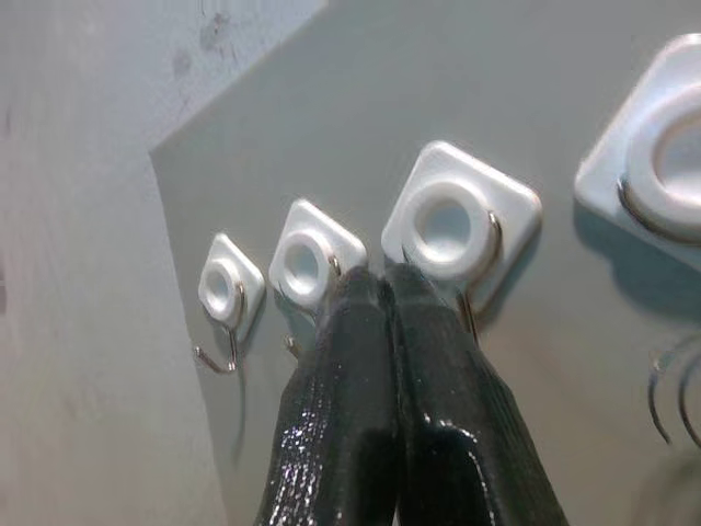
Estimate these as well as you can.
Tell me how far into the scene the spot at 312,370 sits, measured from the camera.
6.4 centimetres

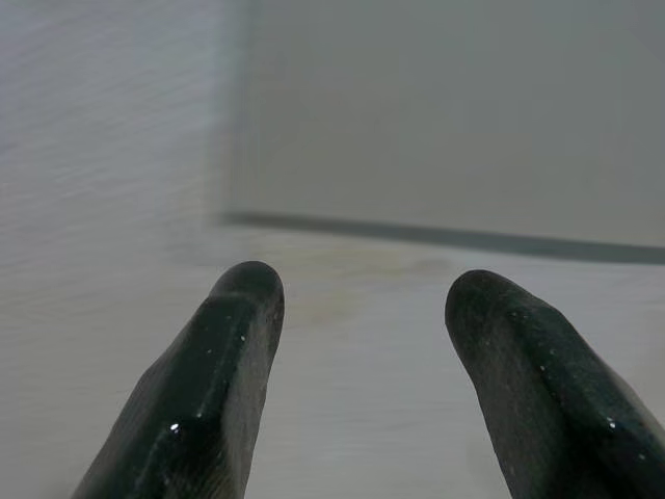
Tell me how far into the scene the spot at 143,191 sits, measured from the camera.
13.6 centimetres

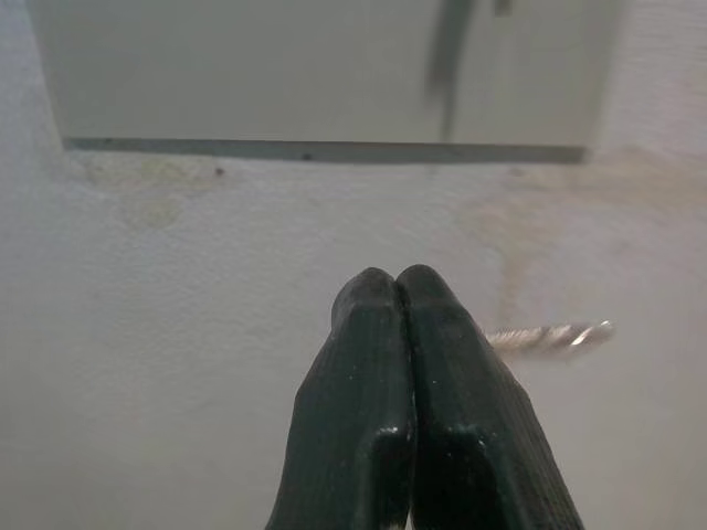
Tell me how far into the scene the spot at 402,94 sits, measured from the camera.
20.8 centimetres

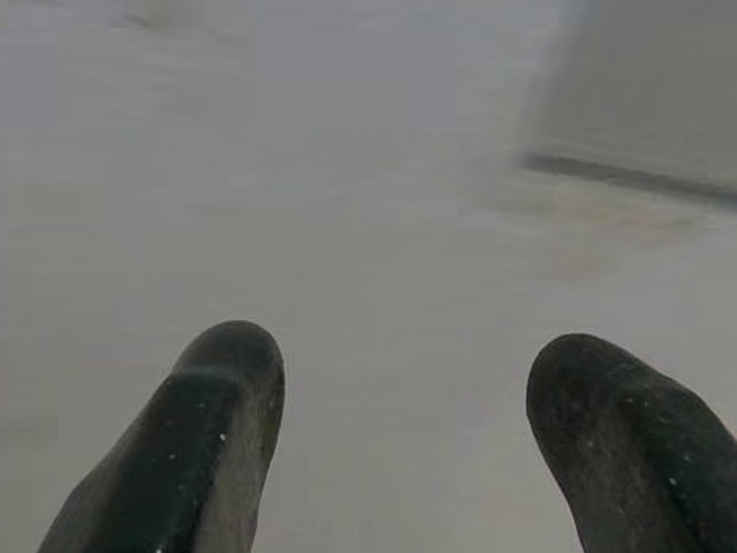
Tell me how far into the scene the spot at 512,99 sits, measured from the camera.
24.0 centimetres

